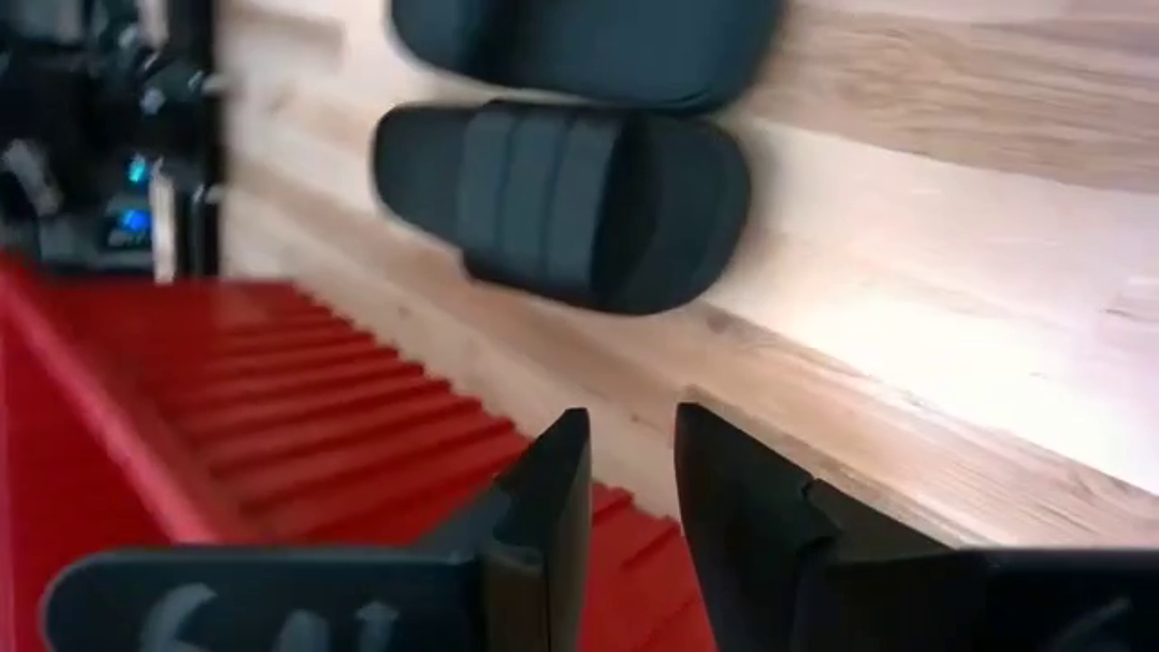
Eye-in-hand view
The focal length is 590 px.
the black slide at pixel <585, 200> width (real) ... 9 cm
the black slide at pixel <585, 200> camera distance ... 27 cm
